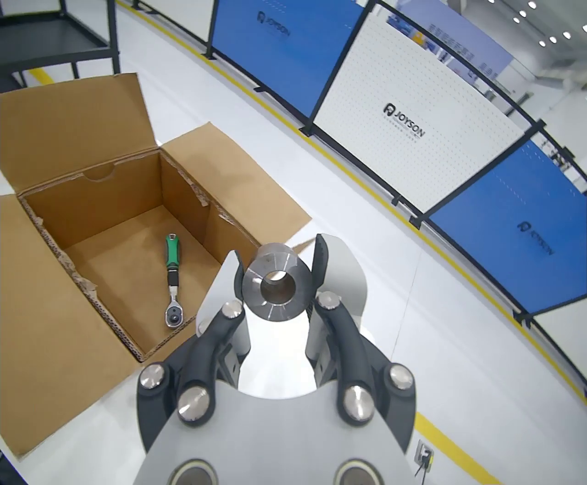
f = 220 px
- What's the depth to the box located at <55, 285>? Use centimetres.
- approximately 24.0 cm
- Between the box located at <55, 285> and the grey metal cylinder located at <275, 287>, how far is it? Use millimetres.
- approximately 287 mm
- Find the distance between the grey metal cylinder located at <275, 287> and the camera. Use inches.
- approximately 4.7 in
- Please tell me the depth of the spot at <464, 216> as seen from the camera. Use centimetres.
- approximately 199.3 cm
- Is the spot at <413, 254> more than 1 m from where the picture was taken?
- yes
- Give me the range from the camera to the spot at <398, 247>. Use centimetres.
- approximately 186.6 cm
